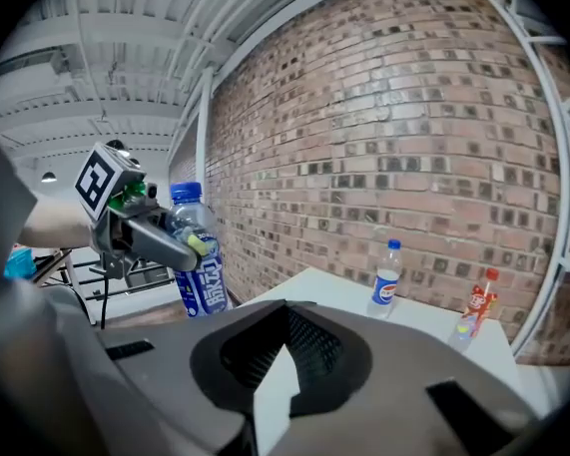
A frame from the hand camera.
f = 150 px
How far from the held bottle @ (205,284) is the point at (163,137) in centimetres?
Approximately 602.5 centimetres.
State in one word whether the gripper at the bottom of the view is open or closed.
Open
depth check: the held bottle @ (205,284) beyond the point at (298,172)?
no
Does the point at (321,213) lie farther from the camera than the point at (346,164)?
yes
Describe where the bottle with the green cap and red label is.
The bottle with the red label has a red cap, not a green one, and it is on the right side of the white table.
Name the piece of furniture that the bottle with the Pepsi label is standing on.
a white table
